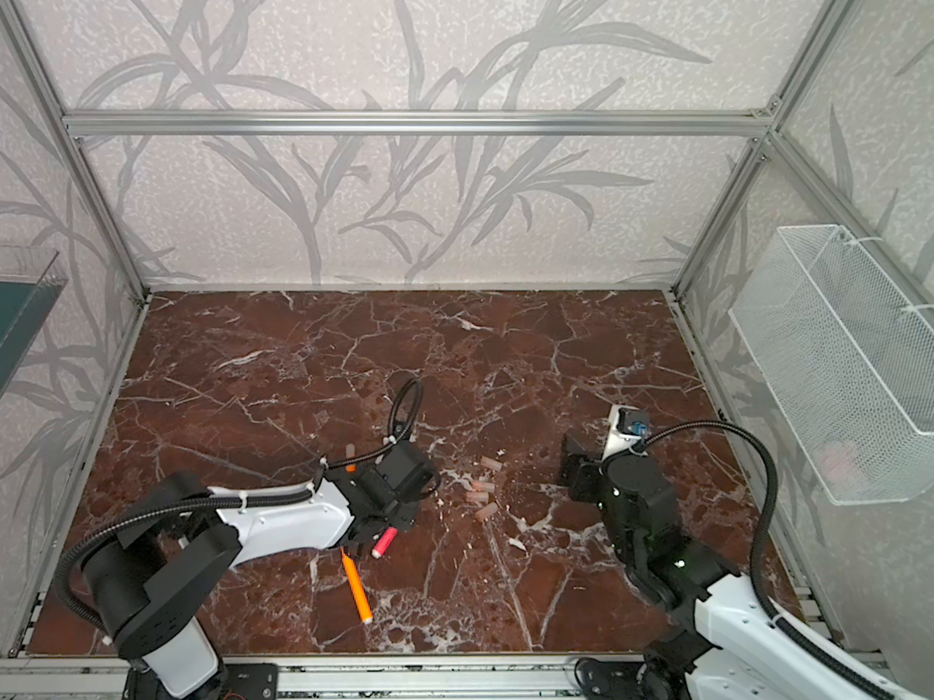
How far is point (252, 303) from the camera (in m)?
1.217
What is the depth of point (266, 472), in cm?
95.5
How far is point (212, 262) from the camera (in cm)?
122.7
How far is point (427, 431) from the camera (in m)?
1.012
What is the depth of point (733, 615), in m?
0.545
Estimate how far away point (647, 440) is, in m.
0.694
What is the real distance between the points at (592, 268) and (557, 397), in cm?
35.6
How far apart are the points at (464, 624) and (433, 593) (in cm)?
6.0
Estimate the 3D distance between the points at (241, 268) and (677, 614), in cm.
99.5
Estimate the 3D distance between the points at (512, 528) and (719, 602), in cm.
37.1
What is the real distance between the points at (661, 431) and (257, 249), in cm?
85.4
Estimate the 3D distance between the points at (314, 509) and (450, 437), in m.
0.465
